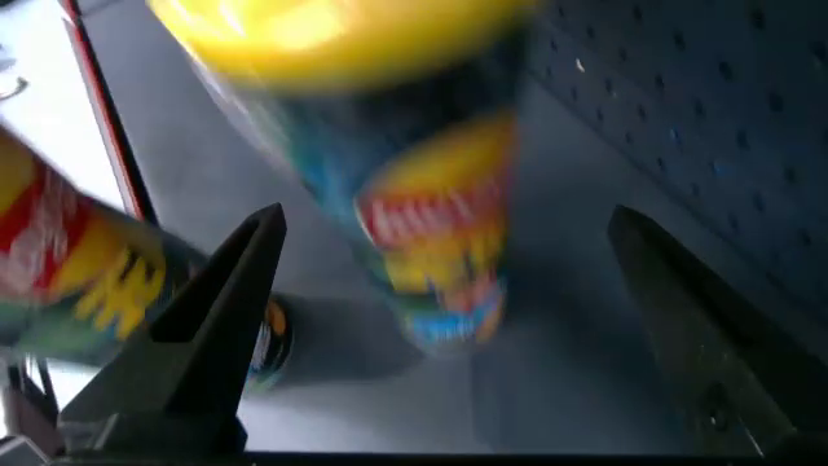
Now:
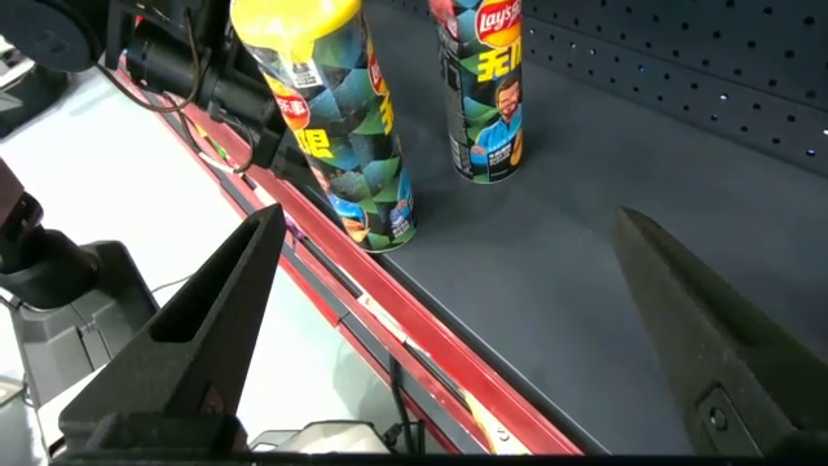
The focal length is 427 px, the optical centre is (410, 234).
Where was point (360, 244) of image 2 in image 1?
hidden
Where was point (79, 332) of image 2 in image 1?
out of view
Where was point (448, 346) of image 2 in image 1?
out of view
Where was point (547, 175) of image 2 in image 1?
[536, 356]
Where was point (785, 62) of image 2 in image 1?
out of view
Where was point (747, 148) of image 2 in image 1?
out of view
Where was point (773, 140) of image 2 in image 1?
out of view
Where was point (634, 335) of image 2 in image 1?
out of view
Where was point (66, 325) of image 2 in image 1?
out of view
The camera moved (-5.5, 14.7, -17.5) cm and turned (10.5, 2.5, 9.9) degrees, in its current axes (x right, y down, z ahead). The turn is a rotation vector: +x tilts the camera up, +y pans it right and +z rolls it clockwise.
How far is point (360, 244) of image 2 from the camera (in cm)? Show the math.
Same point in image 1: hidden, so can't triangulate
Depth by eye ≈ 36.6 cm
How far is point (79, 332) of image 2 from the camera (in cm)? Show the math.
Same point in image 1: out of view, so can't triangulate
Depth by eye ≈ 51.4 cm
